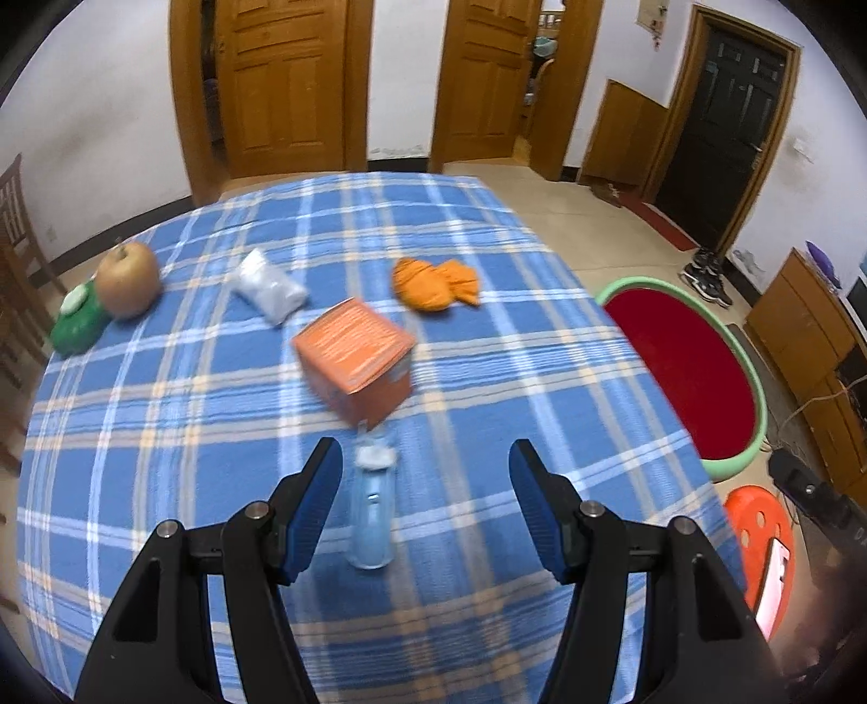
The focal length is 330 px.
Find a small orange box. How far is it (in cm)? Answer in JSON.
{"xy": [353, 355], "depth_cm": 15.5}
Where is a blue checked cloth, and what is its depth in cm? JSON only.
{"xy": [188, 411], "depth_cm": 16.9}
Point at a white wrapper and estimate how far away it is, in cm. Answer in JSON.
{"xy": [260, 282], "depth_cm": 21.2}
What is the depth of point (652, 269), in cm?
141.6
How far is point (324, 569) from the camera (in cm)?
12.9
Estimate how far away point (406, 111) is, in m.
1.387
